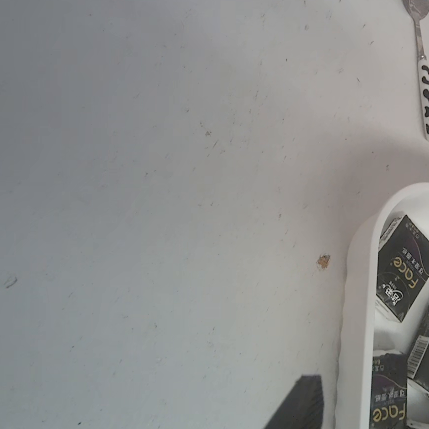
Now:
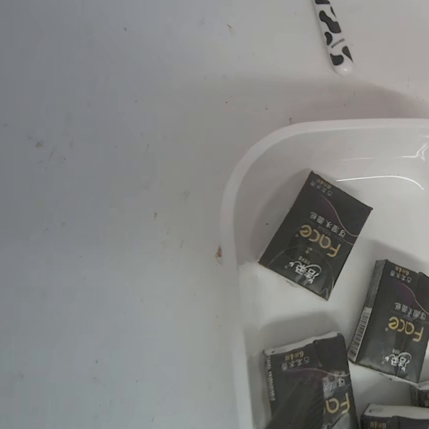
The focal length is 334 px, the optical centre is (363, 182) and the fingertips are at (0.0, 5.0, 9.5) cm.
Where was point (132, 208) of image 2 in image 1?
[264, 206]
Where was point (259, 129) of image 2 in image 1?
[366, 168]
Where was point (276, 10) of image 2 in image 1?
[390, 75]
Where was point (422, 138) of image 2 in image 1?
out of view
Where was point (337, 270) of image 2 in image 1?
[412, 300]
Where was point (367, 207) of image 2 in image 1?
out of view
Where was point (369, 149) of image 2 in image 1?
out of view
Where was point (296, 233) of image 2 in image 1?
[391, 262]
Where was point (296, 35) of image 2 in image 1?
[401, 100]
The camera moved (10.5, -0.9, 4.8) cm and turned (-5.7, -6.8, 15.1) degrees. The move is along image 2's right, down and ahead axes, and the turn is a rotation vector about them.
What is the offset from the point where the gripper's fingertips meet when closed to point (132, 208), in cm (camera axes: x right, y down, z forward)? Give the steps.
In image 1: (264, 206)
Lens distortion: small
Without the rotation = (264, 206) rotated by (5.7, 6.8, -15.1) degrees = (311, 192)
Parallax in x = 311 − 132 = 179 px
Pixels from centre = 311 − 363 = -52 px
Depth = (focal length × move right − pixels from centre × move ahead) ÷ parallax = (334 × 10.5 − (-52) × 4.8) ÷ 179 = (3507 − (-249.6)) ÷ 179 = 3756.6 ÷ 179 = 21.0 cm
Right of the camera ≈ -14.6 cm
Down from the camera ≈ 1.5 cm
Offset = (right, down, depth) − fingertips = (-14.6, 1.5, 21.0) − (0.0, 5.0, 9.5) = (-14.6, -3.5, 11.5) cm
Between the fingers? no
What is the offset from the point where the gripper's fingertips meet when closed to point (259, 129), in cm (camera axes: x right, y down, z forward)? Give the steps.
In image 1: (366, 168)
Lens distortion: small
Without the rotation = (366, 168) rotated by (5.7, 6.8, -15.1) degrees = (397, 129)
Parallax in x = 397 − 259 = 138 px
Pixels from centre = 397 − 363 = 34 px
Depth = (focal length × move right − pixels from centre × move ahead) ÷ parallax = (334 × 10.5 − 34 × 4.8) ÷ 138 = (3507 − 163.2) ÷ 138 = 3343.8 ÷ 138 = 24.2 cm
Right of the camera ≈ -7.6 cm
Down from the camera ≈ -3.6 cm
Offset = (right, down, depth) − fingertips = (-7.6, -3.6, 24.2) − (0.0, 5.0, 9.5) = (-7.6, -8.6, 14.7) cm
Between the fingers? no
